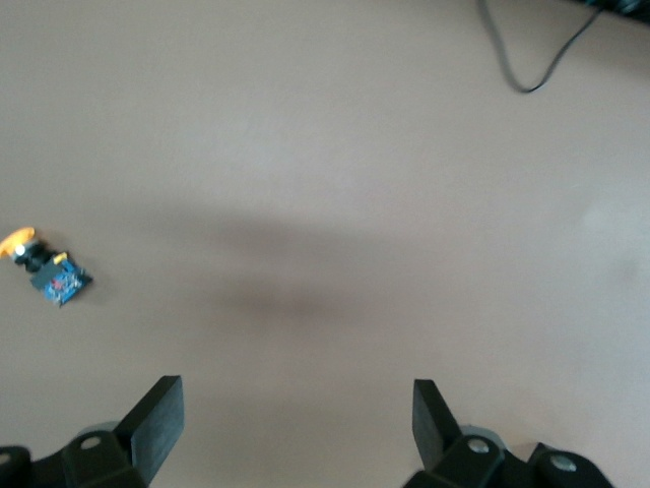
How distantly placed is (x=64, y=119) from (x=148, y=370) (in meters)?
0.28

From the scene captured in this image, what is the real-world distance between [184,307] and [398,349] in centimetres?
25.6

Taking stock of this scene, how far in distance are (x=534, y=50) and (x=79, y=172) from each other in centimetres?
51.7

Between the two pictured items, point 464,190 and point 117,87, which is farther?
point 464,190

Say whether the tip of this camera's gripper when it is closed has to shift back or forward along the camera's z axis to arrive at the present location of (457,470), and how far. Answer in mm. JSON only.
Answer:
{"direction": "back", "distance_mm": 68}

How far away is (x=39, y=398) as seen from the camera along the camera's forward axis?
433mm

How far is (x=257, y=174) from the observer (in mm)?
427

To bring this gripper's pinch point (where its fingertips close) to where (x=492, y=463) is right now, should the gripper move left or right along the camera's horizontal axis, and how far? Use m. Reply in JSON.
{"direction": "right", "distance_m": 0.052}

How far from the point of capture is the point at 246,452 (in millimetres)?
472

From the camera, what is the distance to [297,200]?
1.431 feet

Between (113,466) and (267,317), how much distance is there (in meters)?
0.35

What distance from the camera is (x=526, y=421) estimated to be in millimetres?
515

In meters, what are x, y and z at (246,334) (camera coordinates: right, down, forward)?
(-0.093, 0.103, 0.451)

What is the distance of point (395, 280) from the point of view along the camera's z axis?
464 millimetres

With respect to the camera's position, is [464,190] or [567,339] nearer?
[464,190]

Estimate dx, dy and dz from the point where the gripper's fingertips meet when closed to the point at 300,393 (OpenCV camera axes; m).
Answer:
(-0.022, 0.118, 0.306)

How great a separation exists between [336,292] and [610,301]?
360mm

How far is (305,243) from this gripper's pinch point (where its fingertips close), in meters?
0.29

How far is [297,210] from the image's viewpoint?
17.23 inches

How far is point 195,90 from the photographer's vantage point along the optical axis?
0.41 metres

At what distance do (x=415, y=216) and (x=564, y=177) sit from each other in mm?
191

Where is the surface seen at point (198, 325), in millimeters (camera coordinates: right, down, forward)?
(-146, 91, 443)

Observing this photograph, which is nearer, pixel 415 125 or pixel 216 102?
pixel 216 102

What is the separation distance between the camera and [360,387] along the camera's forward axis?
0.48 m

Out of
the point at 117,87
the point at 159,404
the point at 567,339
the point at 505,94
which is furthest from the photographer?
the point at 567,339

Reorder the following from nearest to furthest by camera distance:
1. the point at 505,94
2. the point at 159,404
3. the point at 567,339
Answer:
the point at 159,404
the point at 505,94
the point at 567,339

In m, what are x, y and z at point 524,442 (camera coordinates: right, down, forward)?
(0.263, 0.263, 0.520)
